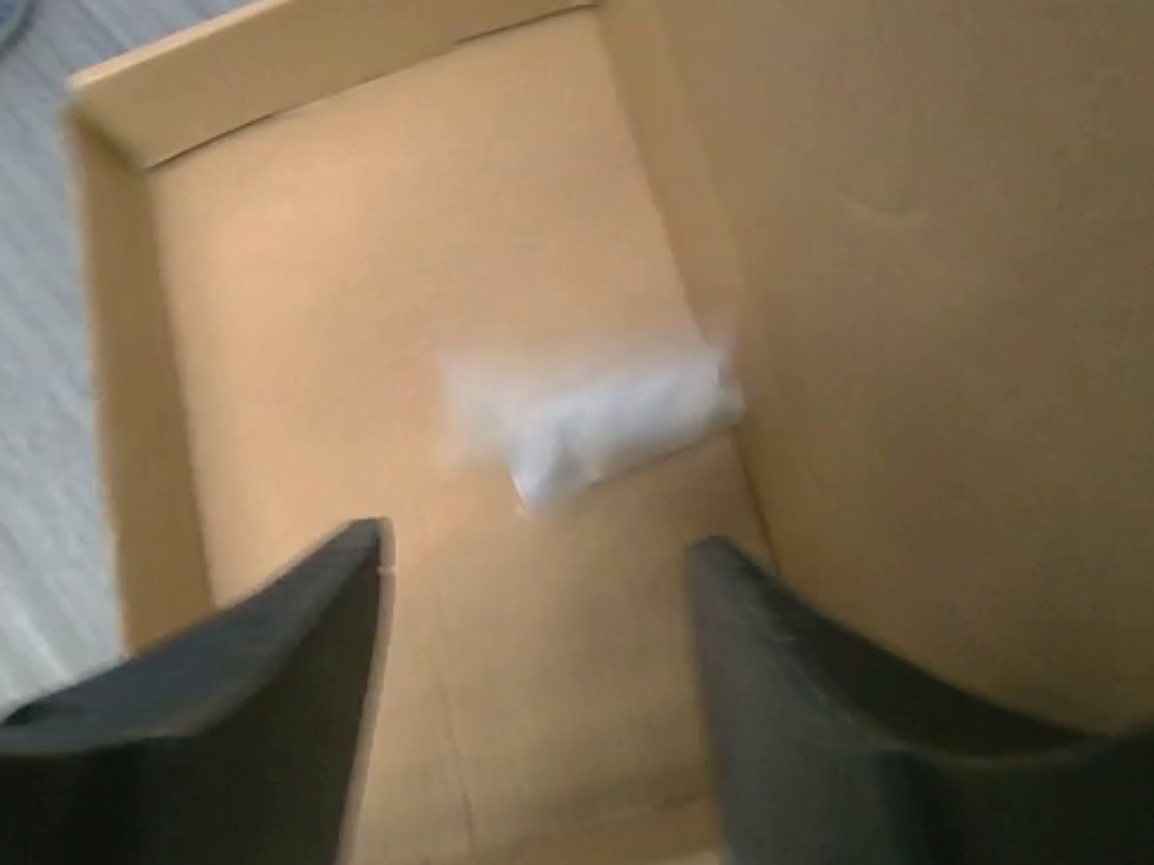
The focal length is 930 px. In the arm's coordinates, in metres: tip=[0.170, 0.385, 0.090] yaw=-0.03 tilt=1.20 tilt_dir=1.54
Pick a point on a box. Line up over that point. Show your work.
Box: at (619, 105)
Going straight down, the gripper lands at: (540, 611)
Offset right in the picture ≈ 0.018 m
Offset up in the picture ≈ 0.122 m
Picture right, in the arm's axes = (cos(yaw), sin(yaw)) = (cos(-0.03), sin(-0.03)) = (1.000, -0.030)
Picture up, in the arm's axes = (-sin(yaw), cos(yaw)) = (0.030, 1.000)
Move = offset right × picture right + offset up × picture up = 0.018 × (1.000, -0.030) + 0.122 × (0.030, 1.000) = (0.022, 0.121) m
New position = tip + move = (0.170, 0.385) + (0.022, 0.121) = (0.192, 0.506) m
Distance to move = √(0.022² + 0.121²) = 0.123 m
Lined up before moving (within 0.02 m)? 0.123 ≥ 0.02, so no
